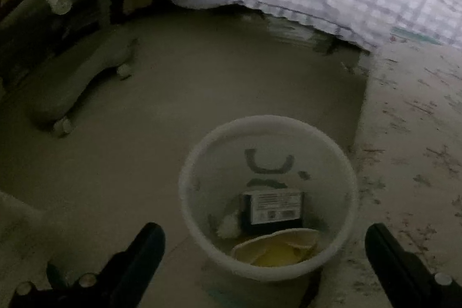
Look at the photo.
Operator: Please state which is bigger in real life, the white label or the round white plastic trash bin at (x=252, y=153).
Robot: The round white plastic trash bin
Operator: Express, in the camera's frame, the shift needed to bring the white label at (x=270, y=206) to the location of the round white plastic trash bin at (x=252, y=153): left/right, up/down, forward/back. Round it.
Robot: 2 centimetres left / 7 centimetres up / 1 centimetre forward
